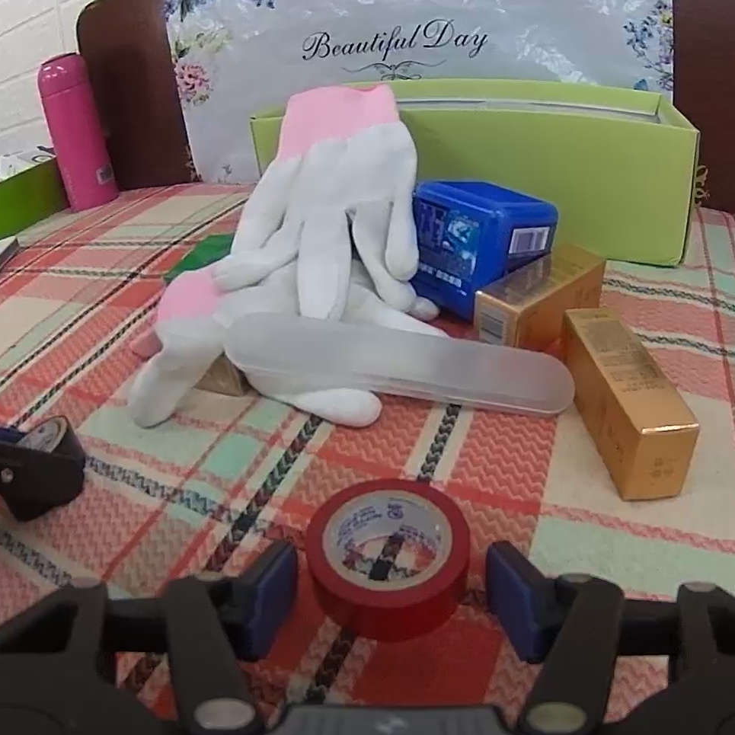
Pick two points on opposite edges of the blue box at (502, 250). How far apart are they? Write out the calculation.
Actual size ≈ 6.4 cm
Edge pixels: (418, 249), (550, 252)
Size in pixels = √((550 − 418)² + (252 − 249)²) = 132 px
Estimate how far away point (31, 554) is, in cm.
17.5
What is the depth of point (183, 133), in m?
0.543
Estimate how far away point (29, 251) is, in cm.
45.3
